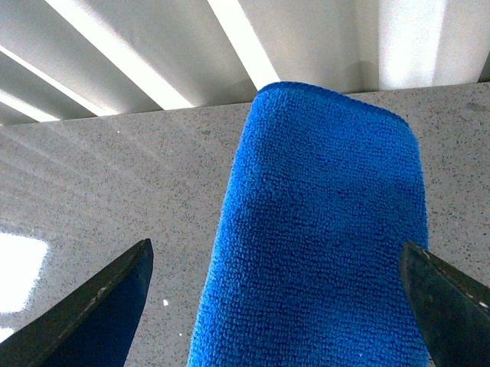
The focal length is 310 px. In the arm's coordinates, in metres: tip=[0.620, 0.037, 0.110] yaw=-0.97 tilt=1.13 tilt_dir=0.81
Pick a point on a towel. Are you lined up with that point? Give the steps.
Towel: at (324, 204)
Going straight down, the gripper lands at: (290, 271)
Gap right in the picture ≈ 0.016 m
Gap up in the picture ≈ 0.028 m
Picture right, in the arm's axes = (cos(yaw), sin(yaw)) = (cos(-0.97), sin(-0.97)) = (0.565, -0.825)
Picture up, in the arm's axes = (-sin(yaw), cos(yaw)) = (0.825, 0.565)
Move = gap right · picture right + gap up · picture up = 0.016 · (0.565, -0.825) + 0.028 · (0.825, 0.565) = (0.032, 0.003) m
New position = tip + move = (0.620, 0.037) + (0.032, 0.003) = (0.652, 0.040) m
Length of the move = √(0.032² + 0.003²) = 0.032 m
Lined up (within 0.02 m)? 0.032 ≥ 0.02, so no
